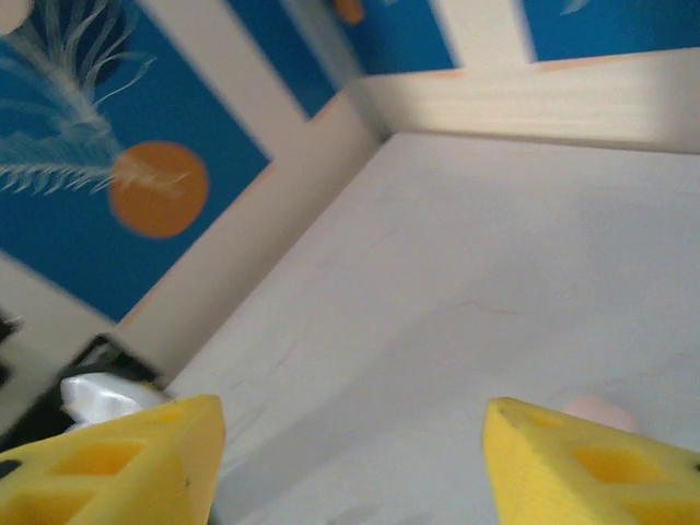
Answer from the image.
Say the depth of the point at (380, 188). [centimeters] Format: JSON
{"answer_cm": 81.0}
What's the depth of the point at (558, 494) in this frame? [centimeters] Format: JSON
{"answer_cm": 6.3}
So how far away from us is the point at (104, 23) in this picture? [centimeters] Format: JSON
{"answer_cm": 61.8}
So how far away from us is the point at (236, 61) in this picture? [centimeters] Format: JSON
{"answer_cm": 74.1}
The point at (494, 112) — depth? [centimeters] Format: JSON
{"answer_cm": 70.1}
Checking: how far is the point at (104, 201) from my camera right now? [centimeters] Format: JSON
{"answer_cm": 68.0}
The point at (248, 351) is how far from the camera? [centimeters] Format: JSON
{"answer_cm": 71.3}
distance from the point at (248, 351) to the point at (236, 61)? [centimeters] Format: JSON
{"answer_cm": 49.9}
